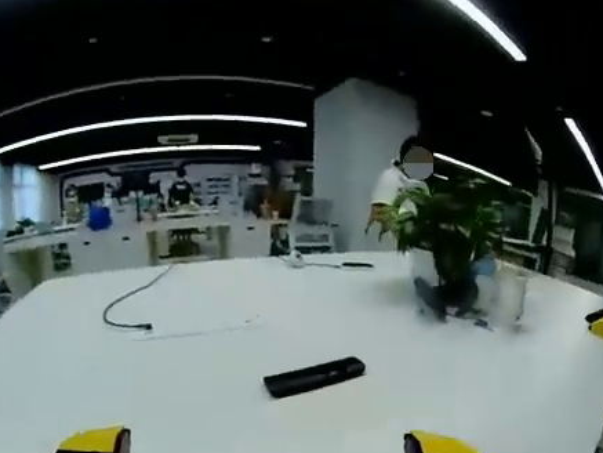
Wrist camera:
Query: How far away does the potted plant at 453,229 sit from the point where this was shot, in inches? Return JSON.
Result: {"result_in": 25.8}
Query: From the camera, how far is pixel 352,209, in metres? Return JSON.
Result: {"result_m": 3.012}
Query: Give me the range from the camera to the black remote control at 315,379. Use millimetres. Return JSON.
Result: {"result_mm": 351}
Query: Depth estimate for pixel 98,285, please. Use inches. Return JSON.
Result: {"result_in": 29.5}
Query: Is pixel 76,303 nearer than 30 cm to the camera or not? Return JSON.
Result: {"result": false}
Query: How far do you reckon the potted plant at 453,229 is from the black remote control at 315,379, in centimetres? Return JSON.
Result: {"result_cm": 50.9}
